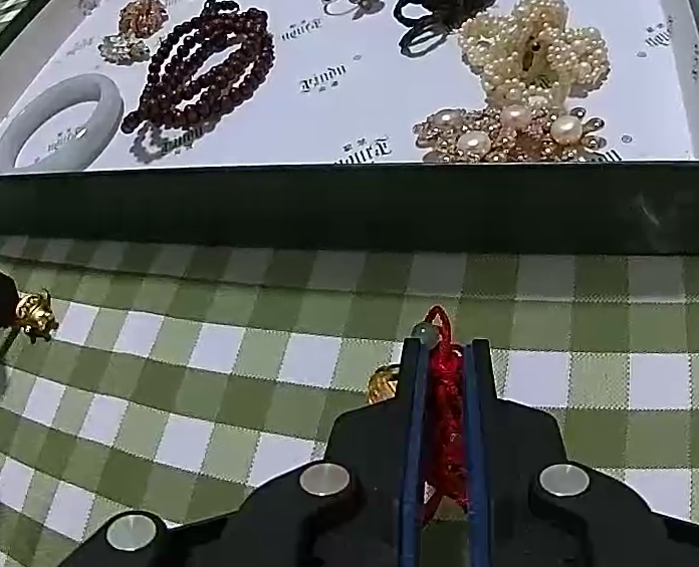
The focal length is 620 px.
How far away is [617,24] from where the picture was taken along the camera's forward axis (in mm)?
201

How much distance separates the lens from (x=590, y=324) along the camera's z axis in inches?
5.66

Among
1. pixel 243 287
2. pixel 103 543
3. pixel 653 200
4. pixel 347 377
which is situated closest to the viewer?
pixel 103 543

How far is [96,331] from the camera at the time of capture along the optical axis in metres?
0.188

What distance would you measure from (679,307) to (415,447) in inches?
3.43

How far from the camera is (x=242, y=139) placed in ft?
0.718

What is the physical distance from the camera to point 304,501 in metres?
0.079

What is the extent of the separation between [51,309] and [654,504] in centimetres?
19.2

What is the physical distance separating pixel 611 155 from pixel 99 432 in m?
0.170

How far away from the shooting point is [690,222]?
5.25 inches

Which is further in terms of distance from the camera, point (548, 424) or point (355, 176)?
point (355, 176)

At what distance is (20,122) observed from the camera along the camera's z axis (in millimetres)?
266

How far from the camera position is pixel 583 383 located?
13.6cm

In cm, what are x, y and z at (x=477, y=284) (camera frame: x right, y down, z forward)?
(3.3, 0.0, 16.0)

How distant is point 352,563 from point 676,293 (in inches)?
4.38

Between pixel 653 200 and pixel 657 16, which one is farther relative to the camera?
pixel 657 16

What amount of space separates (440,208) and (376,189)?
0.017 m

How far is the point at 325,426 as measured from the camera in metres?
0.150

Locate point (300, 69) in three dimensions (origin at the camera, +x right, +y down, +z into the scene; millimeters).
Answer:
(-21, -83, 234)

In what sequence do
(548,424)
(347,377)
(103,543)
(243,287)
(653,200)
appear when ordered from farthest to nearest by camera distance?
(243,287) → (347,377) → (653,200) → (548,424) → (103,543)

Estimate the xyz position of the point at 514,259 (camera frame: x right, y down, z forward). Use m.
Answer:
(0.044, -0.006, 0.161)

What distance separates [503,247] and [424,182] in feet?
0.108
